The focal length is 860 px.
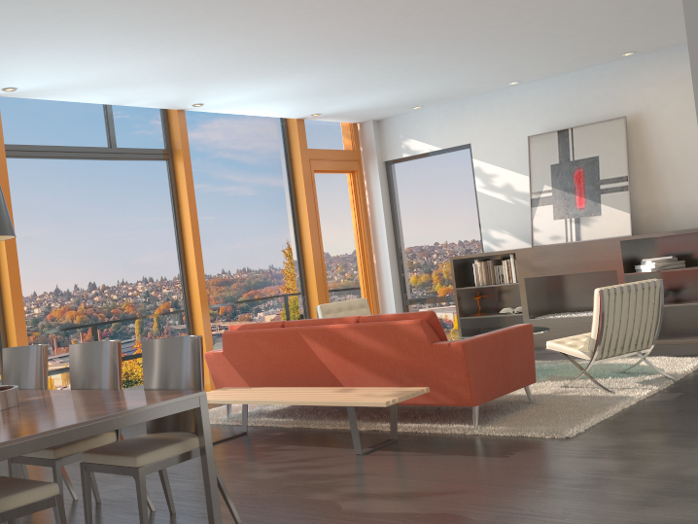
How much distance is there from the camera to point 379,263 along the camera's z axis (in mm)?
11976

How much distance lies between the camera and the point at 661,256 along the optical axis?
953 cm

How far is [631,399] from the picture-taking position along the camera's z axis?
6.26m

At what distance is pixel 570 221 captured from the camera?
9.97 meters

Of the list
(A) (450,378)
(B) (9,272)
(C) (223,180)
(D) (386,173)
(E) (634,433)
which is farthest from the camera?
(D) (386,173)

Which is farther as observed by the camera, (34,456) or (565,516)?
(34,456)

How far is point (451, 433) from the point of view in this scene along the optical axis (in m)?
5.94

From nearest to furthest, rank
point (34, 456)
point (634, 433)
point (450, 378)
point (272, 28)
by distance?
point (34, 456) → point (634, 433) → point (450, 378) → point (272, 28)

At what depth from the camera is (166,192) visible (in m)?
9.50

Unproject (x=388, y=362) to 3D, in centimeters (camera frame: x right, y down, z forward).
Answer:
(28, 71, 614)

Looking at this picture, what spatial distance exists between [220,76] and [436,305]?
4.88 meters

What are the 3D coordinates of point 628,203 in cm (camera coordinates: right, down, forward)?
(308, -64, 955)

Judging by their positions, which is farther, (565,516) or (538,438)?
(538,438)

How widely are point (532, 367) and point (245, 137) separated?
17.6ft

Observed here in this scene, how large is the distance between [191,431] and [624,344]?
12.3 feet

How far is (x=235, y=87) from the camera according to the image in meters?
8.74

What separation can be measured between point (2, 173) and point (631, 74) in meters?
6.74

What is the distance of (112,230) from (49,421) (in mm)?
5321

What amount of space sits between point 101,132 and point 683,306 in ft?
21.3

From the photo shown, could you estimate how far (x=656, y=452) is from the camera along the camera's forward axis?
15.8 ft

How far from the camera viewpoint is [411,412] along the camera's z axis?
6.64 metres

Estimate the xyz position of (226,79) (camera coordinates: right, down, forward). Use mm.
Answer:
(-1179, -1765, 8303)
